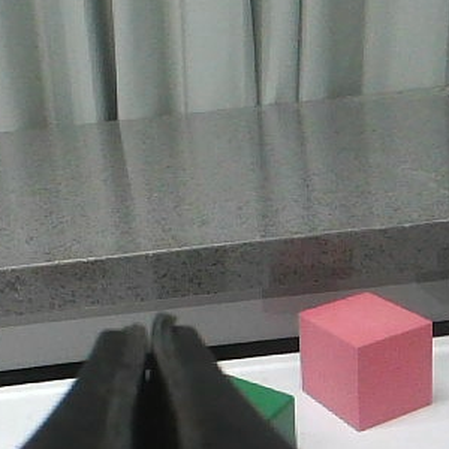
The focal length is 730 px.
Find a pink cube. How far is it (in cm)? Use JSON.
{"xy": [365, 347], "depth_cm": 45.3}
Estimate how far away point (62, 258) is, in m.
0.549
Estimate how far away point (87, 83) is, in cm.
115.7
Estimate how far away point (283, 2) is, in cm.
111.8
